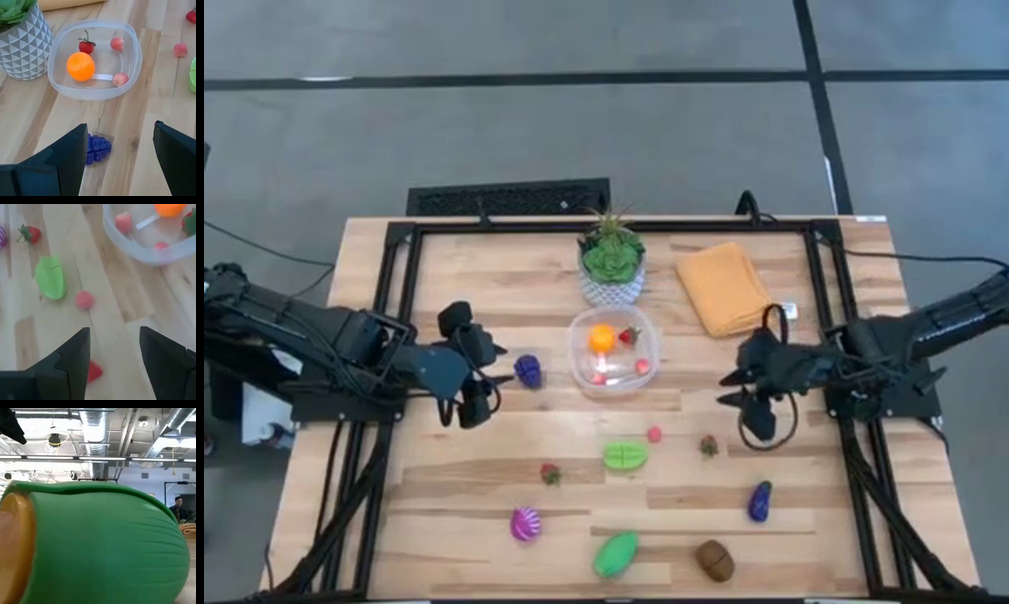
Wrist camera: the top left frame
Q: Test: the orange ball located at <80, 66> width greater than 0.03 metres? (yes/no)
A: yes
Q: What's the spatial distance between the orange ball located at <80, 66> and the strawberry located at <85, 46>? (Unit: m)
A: approximately 0.059 metres
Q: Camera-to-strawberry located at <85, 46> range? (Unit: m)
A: approximately 0.357 metres
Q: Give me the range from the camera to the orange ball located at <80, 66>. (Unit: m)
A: approximately 0.321 metres
